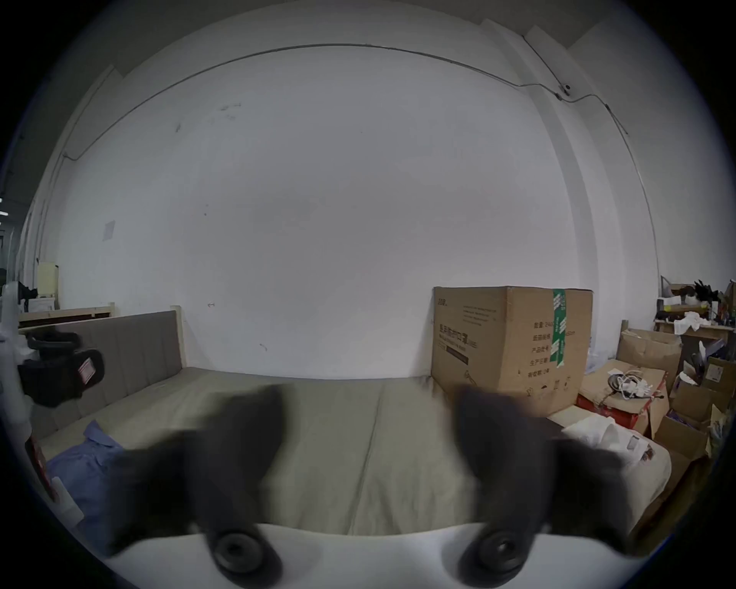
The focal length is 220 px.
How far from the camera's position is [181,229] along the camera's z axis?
100.8cm

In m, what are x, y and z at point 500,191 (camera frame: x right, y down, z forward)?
(0.886, -0.692, 1.182)

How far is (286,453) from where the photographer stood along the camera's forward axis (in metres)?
0.489

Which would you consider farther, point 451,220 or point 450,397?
point 451,220

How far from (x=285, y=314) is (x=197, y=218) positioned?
842mm

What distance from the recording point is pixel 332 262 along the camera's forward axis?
3.648 ft

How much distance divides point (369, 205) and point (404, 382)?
962 millimetres

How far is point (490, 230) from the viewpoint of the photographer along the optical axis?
1183mm

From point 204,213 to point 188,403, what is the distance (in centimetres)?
106.1

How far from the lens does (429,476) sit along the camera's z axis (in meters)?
0.415

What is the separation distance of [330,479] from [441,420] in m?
0.455

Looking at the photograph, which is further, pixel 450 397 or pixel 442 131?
pixel 442 131

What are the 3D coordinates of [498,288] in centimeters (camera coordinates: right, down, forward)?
(40.1, -1.8, 59.5)

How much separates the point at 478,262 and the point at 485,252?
8.2cm

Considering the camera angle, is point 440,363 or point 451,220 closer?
point 440,363

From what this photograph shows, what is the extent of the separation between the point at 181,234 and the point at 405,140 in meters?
1.529

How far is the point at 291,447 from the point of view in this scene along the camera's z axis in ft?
1.712

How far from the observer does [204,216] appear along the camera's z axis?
3.364 feet

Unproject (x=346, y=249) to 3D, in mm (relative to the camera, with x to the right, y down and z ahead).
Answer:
(-113, -234, 1117)

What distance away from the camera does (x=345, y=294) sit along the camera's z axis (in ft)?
3.678

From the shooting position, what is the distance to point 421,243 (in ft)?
3.771
